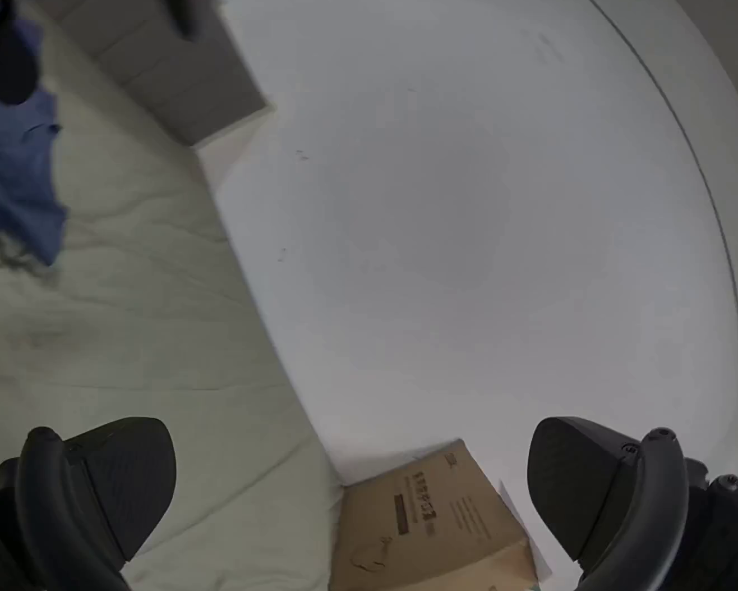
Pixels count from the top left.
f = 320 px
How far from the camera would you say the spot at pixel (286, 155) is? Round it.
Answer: 44 inches
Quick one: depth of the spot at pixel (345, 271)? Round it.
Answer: 45 inches
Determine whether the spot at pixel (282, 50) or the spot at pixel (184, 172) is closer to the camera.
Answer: the spot at pixel (184, 172)
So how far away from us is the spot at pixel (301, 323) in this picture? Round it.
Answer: 44 inches
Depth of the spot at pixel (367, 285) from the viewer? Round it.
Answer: 45 inches
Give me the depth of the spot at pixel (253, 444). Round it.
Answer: 28 inches
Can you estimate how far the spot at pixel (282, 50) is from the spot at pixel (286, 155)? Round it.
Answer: 22 inches
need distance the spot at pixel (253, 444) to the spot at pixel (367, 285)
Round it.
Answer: 26 inches
